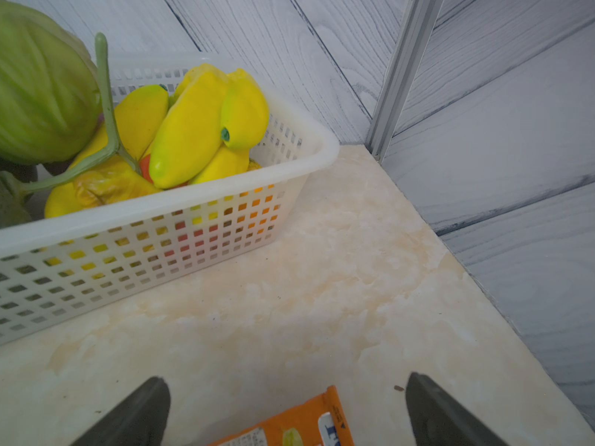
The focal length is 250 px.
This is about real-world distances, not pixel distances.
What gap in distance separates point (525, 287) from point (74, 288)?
38.1 cm

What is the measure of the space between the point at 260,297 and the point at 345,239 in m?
0.11

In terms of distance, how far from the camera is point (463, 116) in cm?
33.4

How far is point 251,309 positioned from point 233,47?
1.063ft

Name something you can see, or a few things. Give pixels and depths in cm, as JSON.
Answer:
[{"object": "orange packet", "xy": [295, 425], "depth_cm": 12.7}]

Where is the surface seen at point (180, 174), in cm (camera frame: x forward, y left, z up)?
(14.9, 7.1, 2.7)

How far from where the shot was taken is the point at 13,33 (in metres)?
0.14

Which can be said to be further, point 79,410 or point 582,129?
point 582,129

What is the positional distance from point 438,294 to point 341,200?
14.4cm

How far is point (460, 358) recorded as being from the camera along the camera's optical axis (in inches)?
7.72

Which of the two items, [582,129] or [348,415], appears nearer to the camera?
[348,415]

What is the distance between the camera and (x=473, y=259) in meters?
0.29

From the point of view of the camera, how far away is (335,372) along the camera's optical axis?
0.17m

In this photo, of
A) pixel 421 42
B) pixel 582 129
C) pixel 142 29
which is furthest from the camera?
pixel 421 42

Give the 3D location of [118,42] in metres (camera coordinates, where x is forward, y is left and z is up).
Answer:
(0.309, 0.220, 0.206)

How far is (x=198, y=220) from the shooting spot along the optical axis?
160 millimetres

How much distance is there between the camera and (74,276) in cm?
13.5

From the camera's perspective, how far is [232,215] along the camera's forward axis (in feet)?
0.57
